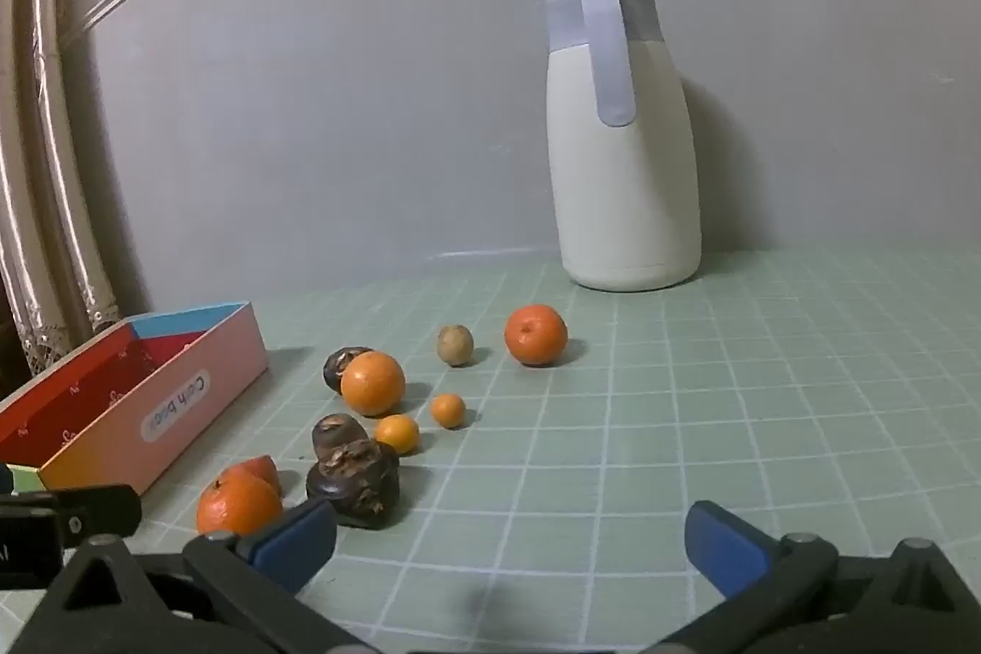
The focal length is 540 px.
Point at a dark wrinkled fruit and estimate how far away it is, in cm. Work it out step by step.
Location: (330, 373)
Edge pixels: (327, 385), (355, 347)
Apparent size = sqrt((355 - 327)^2 + (385 - 347)^2) = 47 px
Real size: about 3.1 cm
Distance = focal length * real size / apparent size = 540 * 3.1 / 47 = 35.6 cm
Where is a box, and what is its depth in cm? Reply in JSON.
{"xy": [117, 409], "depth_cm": 24.5}
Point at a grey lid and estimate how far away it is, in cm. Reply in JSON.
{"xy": [563, 7], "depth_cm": 34.7}
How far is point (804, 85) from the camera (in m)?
0.41
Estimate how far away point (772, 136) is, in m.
0.45
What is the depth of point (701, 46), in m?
0.42
